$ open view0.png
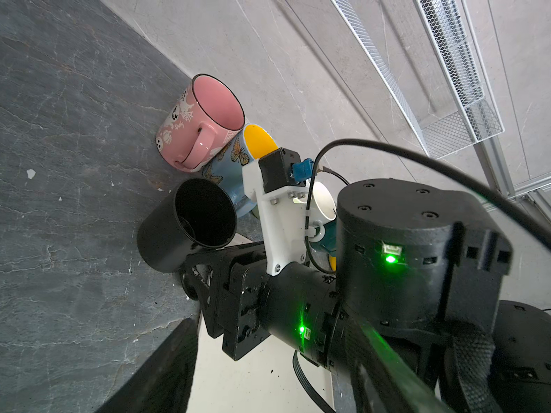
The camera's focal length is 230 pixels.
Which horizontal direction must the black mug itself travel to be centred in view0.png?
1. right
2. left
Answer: 1. right
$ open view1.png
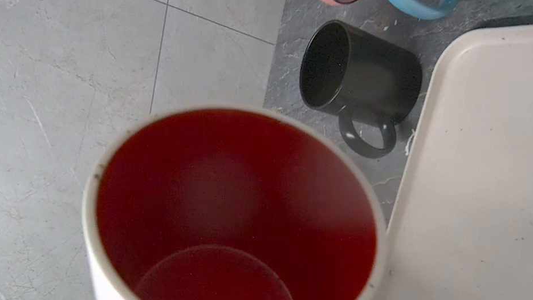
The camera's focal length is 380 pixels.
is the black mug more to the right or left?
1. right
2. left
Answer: 1. right
